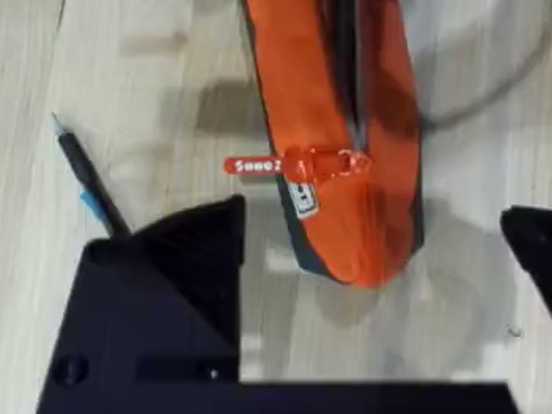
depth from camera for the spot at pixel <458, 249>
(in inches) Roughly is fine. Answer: about 14 in
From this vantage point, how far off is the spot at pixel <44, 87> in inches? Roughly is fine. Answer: about 15 in
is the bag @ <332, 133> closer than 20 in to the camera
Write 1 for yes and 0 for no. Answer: 1
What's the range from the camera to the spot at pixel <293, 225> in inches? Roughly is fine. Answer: about 13 in
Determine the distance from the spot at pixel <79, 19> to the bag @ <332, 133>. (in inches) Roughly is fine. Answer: about 8 in
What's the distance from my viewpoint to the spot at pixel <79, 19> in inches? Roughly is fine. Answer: about 15 in
